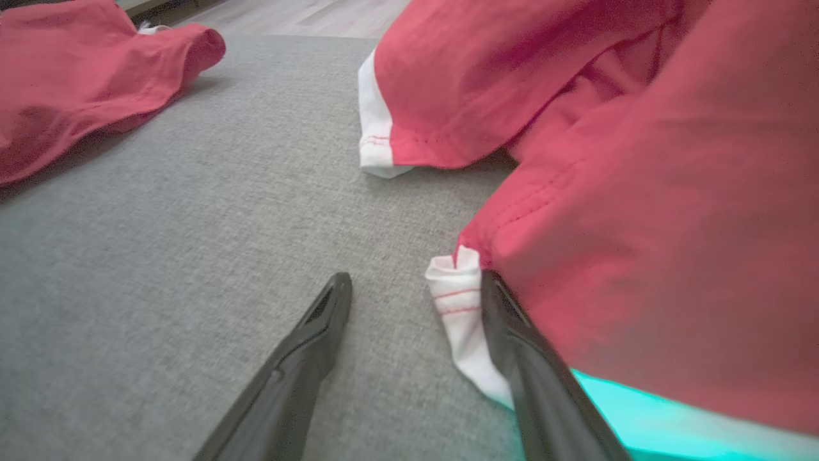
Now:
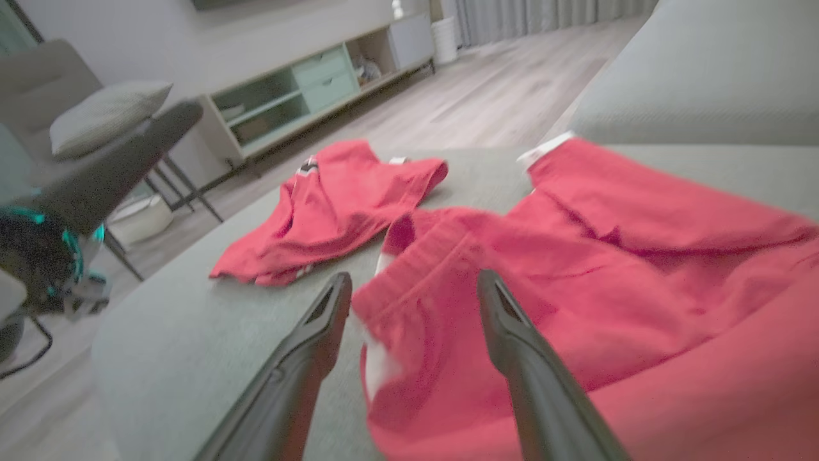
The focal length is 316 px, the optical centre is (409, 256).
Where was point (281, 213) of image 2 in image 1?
out of view
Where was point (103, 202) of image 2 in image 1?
out of view
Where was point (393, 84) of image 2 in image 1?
out of view
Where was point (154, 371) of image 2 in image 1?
out of view
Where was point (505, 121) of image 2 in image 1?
[384, 32]
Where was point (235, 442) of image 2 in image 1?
on the gripper
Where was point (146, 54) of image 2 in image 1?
out of view
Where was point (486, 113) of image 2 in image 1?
[365, 20]
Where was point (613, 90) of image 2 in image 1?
out of view
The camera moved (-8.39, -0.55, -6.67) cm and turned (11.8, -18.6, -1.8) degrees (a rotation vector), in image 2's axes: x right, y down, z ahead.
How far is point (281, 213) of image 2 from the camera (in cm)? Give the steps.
Same point in image 1: out of view, so can't triangulate
Estimated depth ≈ 35.5 cm
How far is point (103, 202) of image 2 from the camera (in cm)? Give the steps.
Same point in image 1: out of view, so can't triangulate
Estimated depth ≈ 17.3 cm
